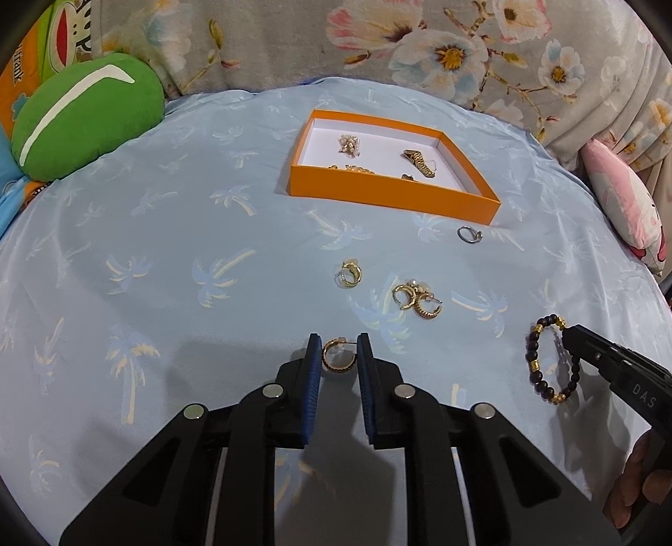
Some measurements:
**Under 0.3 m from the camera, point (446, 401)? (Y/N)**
Y

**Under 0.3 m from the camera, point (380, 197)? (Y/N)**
Y

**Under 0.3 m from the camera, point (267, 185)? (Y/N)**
Y

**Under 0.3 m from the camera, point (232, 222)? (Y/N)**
Y

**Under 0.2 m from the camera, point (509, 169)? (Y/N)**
N

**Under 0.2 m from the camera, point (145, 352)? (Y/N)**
Y

